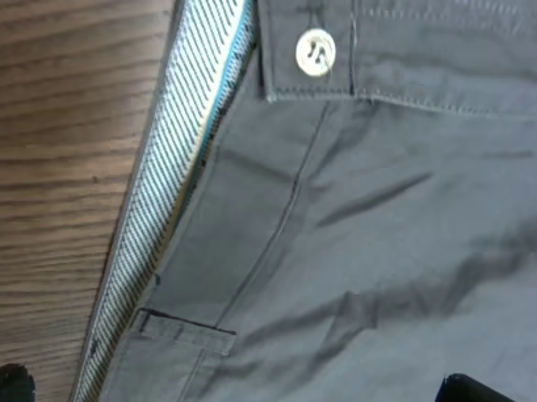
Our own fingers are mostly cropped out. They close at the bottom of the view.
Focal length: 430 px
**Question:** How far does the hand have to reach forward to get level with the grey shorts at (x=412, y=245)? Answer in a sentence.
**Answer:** Along where the gripper points, the separation between its tips and the grey shorts is 10cm.

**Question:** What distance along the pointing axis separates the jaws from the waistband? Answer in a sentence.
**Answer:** In the gripper's forward direction, the gap from the tips to the waistband measures 12cm.

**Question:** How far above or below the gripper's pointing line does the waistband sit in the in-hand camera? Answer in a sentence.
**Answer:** From the hand camera's perspective, the waistband is offset from the gripper centerline by 6cm up.

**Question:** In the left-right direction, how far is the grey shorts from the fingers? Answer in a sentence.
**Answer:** To line the gripper up with the grey shorts, it needs to move 8cm right.

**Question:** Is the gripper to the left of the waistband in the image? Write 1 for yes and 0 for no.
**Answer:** 1

